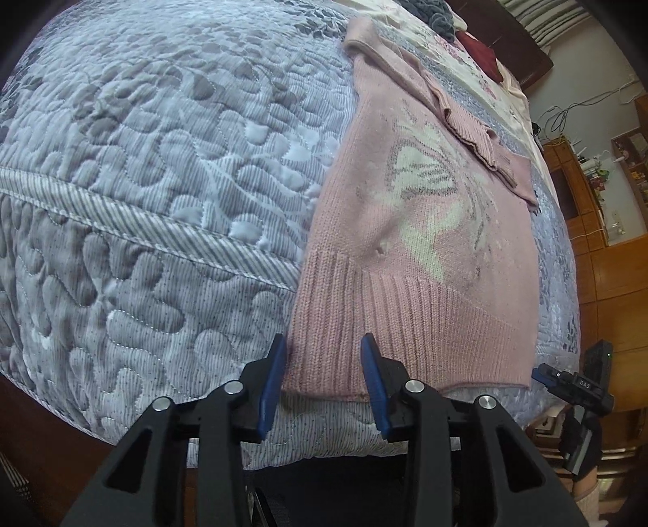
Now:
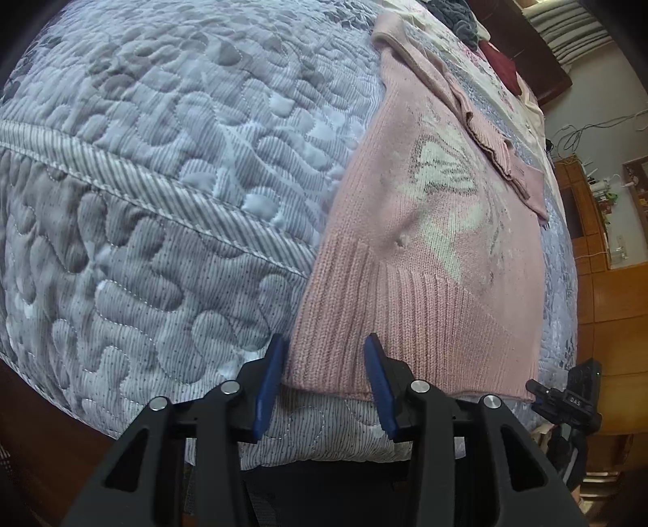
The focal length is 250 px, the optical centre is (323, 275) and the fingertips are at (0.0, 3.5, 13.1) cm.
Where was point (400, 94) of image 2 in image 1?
[373, 103]
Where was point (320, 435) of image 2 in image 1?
[322, 437]
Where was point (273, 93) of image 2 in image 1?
[247, 121]
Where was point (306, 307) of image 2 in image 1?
[296, 320]
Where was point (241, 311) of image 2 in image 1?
[237, 327]
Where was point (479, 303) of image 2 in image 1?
[465, 298]
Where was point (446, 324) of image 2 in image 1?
[432, 322]
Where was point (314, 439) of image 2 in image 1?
[316, 441]
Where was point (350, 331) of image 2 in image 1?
[341, 336]
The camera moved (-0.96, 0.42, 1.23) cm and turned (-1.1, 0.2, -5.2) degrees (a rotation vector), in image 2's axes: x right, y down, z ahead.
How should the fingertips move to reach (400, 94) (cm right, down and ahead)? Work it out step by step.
In image 1: (373, 103)
Lens distortion: too large to triangulate
Depth by eye ≈ 17.8 cm
Right of the camera ≈ 7.1 cm
Down from the camera ≈ -16.8 cm
Offset = (right, down, depth) − fingertips = (7.1, -16.8, 17.8) − (0.0, 3.5, 13.1) = (7.1, -20.3, 4.7) cm
Would closing now pinch that exact spot? no
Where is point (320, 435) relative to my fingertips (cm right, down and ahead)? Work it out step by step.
In image 1: (322, 437)
Lens distortion: too large to triangulate
Depth by eye ≈ 11.3 cm
Right of the camera ≈ -0.2 cm
Down from the camera ≈ 8.5 cm
Offset = (right, down, depth) − fingertips = (-0.2, 8.5, 11.3) − (0.0, 3.5, 13.1) = (-0.2, 5.0, -1.8) cm
Would closing now pinch that exact spot? no
